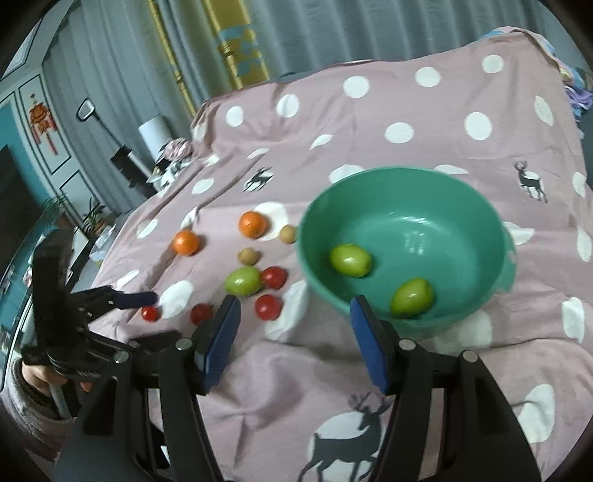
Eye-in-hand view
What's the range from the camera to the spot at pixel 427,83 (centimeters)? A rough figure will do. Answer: 39 cm
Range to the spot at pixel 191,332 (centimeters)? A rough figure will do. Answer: 26 cm
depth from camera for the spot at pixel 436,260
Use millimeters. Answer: 232 mm
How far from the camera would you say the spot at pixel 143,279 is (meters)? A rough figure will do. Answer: 0.31 m
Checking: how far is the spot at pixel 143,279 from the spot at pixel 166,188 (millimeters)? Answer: 412 mm
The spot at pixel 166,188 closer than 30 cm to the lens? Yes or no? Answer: no
